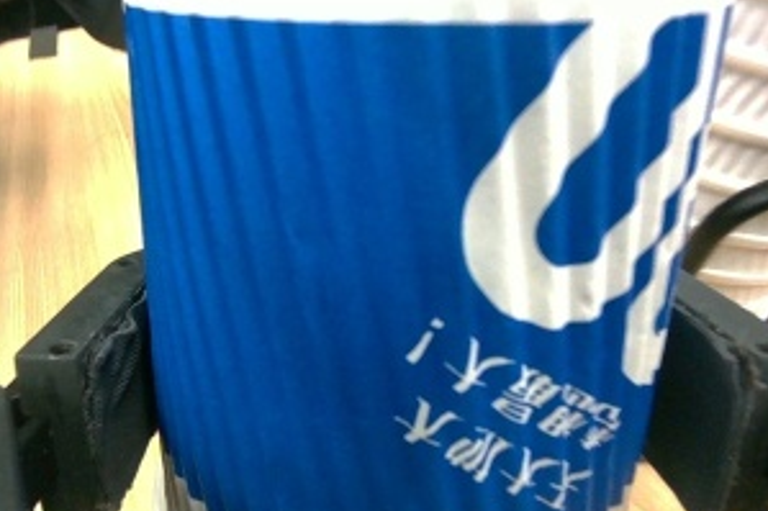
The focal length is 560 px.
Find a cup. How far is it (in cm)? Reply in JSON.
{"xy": [422, 101], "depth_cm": 4.3}
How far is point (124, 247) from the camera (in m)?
0.283
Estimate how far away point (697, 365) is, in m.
0.071
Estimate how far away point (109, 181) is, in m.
0.319
